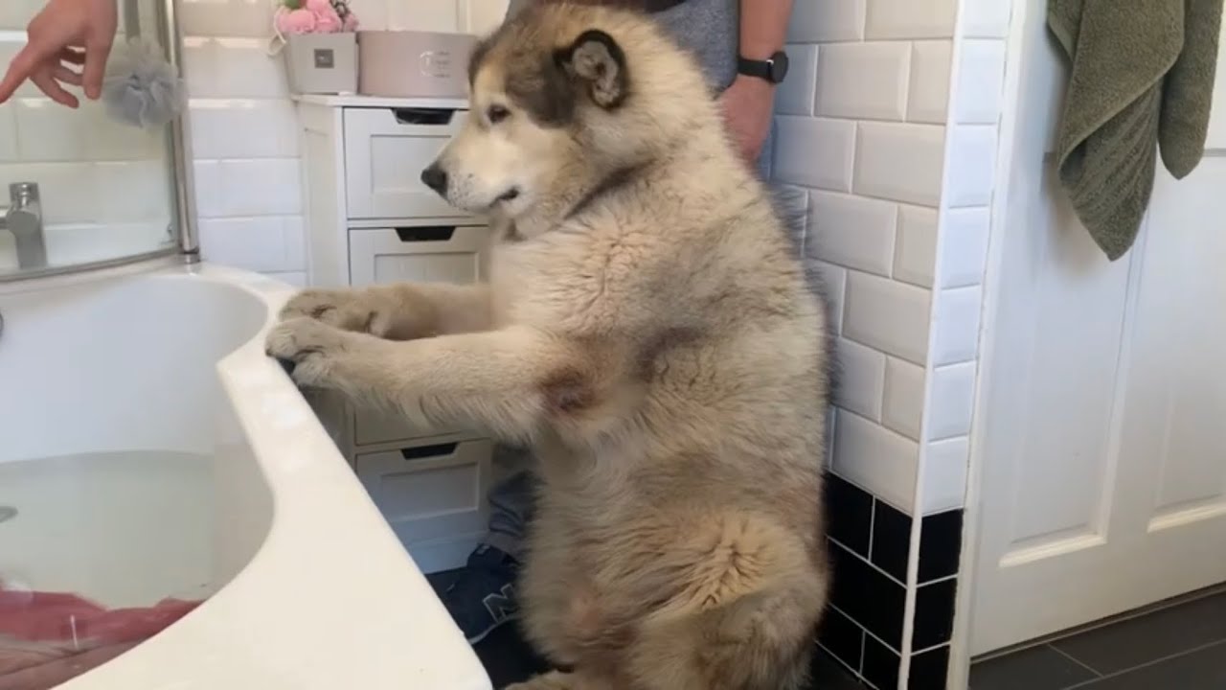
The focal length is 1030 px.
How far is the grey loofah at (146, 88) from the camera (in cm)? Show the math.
Opposite edges: (141, 37), (141, 127)
Actual span ~ 17.5 cm
Span in pixels = 127 - 37 = 90 px
Distance = focal length * actual span / span in pixels = 1030 * 17.5 / 90 = 200.3 cm
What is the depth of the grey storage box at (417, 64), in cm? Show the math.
Opposite edges: (358, 63), (467, 65)
Actual span ~ 22.4 cm
Span in pixels = sqrt((467 - 358)**2 + (65 - 63)**2) = 109 px
Distance = focal length * actual span / span in pixels = 1030 * 22.4 / 109 = 211.7 cm
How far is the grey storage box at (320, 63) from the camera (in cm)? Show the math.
Opposite edges: (283, 63), (358, 63)
Actual span ~ 15.4 cm
Span in pixels = 358 - 283 = 75 px
Distance = focal length * actual span / span in pixels = 1030 * 15.4 / 75 = 211.5 cm
